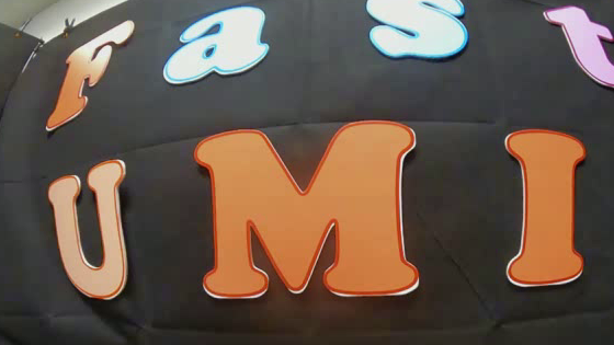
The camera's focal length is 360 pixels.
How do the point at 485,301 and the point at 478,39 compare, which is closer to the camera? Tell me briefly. The point at 485,301.
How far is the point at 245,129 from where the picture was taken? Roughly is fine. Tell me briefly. It's 582 millimetres away.
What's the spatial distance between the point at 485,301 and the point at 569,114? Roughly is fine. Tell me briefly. That's roughly 405 millimetres.
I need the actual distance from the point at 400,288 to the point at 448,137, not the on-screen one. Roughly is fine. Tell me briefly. They're about 277 millimetres apart.
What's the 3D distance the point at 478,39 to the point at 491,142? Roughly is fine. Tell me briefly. ~230 millimetres
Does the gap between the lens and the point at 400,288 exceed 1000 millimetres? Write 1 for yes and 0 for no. 0
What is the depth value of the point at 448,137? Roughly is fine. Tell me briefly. About 518 millimetres.
